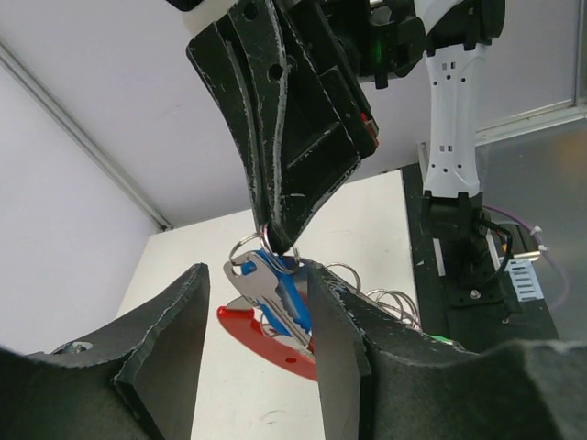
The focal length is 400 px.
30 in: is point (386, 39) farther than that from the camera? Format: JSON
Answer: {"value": false}
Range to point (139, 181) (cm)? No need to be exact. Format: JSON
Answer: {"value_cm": 102}
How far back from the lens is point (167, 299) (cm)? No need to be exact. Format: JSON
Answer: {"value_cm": 10}
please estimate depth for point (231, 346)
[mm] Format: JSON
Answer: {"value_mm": 729}
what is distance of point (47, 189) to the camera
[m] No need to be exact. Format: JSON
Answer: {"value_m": 0.82}
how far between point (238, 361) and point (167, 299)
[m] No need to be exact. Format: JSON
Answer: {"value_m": 0.64}
